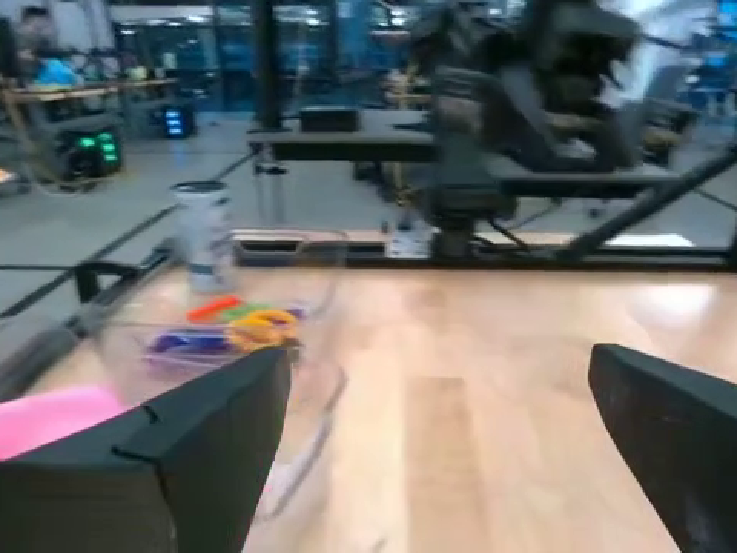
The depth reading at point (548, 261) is 69.7 centimetres.
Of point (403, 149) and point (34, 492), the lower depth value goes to point (34, 492).
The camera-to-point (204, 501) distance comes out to 7.2 centimetres.
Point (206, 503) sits 7.2 centimetres from the camera.
